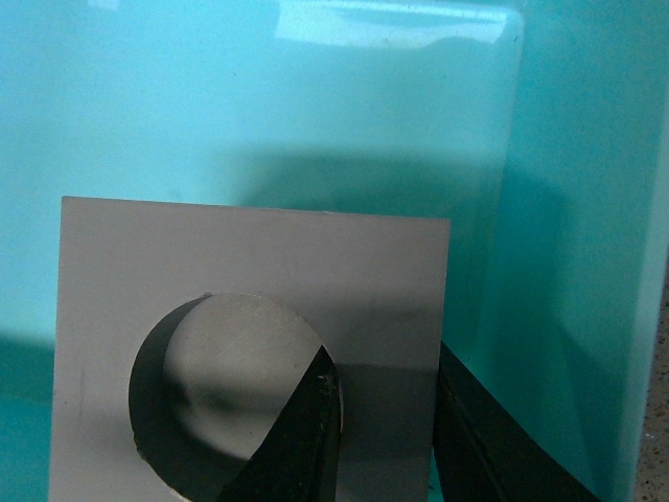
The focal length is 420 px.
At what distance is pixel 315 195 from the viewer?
189 millimetres

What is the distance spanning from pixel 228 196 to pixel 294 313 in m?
0.111

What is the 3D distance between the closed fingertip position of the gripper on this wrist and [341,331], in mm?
15

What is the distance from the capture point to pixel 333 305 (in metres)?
0.088

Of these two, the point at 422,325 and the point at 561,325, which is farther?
the point at 561,325

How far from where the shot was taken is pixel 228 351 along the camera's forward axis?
102 mm

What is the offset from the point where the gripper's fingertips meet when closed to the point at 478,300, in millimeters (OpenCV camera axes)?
(53, -3, 78)

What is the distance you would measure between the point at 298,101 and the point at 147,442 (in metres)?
0.151

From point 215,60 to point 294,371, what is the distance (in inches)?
6.37

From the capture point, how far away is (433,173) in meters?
0.182

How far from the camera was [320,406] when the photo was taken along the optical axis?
74 millimetres

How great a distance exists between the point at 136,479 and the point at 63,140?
181 mm

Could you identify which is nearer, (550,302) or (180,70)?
(550,302)

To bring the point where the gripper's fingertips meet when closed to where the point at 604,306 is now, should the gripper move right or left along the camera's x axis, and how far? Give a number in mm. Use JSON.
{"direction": "right", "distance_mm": 53}

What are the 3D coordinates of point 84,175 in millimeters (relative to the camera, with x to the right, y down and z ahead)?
(-124, -40, 204)

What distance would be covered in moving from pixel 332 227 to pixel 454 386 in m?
0.040

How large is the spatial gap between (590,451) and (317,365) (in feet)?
0.206

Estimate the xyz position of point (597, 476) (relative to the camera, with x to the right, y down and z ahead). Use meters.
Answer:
(0.055, 0.046, 0.086)

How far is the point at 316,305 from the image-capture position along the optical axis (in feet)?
0.292

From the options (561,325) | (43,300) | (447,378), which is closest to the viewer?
(447,378)

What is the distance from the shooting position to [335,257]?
8.8 centimetres

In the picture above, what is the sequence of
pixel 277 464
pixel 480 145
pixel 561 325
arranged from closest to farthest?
pixel 277 464 → pixel 561 325 → pixel 480 145

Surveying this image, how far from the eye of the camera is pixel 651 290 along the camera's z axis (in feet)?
0.262

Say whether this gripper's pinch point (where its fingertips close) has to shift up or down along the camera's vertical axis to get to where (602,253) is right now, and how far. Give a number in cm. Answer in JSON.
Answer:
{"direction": "up", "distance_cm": 2.3}

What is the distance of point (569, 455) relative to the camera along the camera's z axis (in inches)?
3.86

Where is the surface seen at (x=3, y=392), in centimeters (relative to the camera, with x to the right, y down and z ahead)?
(-16.5, 6.8, 20.6)

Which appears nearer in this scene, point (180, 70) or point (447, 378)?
point (447, 378)
